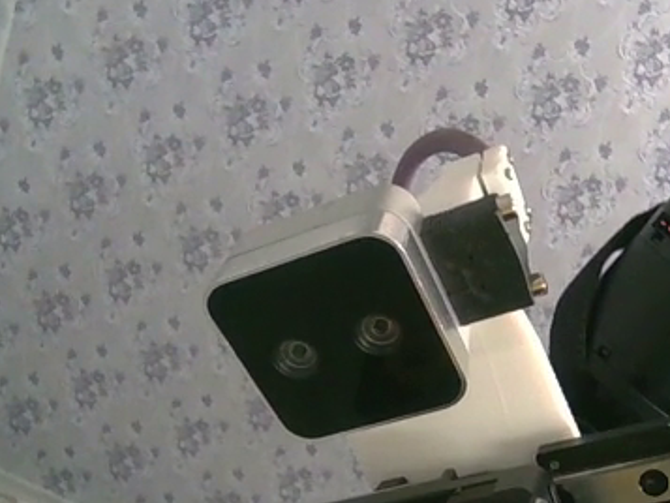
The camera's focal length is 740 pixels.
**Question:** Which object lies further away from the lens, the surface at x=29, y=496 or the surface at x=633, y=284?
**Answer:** The surface at x=29, y=496

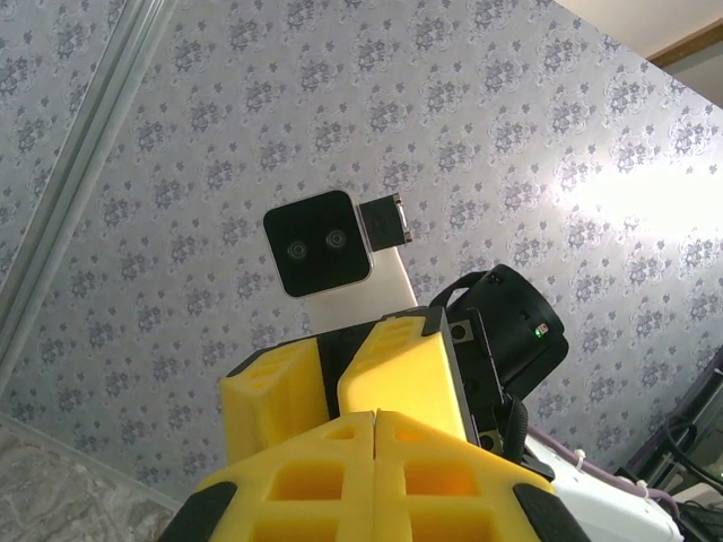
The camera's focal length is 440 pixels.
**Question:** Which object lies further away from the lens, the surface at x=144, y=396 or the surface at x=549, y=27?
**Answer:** The surface at x=144, y=396

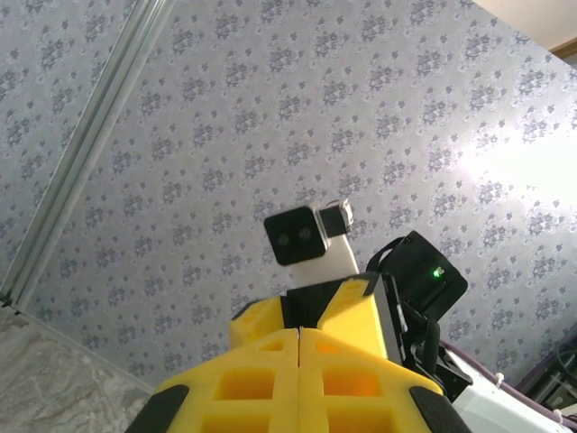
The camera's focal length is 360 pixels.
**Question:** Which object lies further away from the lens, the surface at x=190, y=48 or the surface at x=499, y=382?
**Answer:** The surface at x=190, y=48

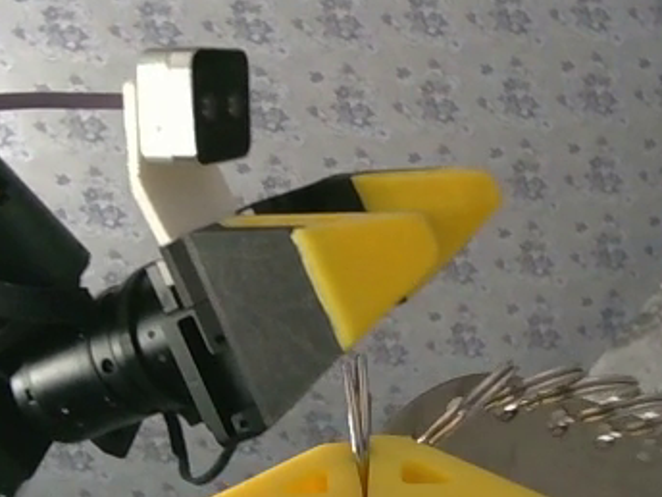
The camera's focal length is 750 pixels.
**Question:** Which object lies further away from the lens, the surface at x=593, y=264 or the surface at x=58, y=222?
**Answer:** The surface at x=593, y=264

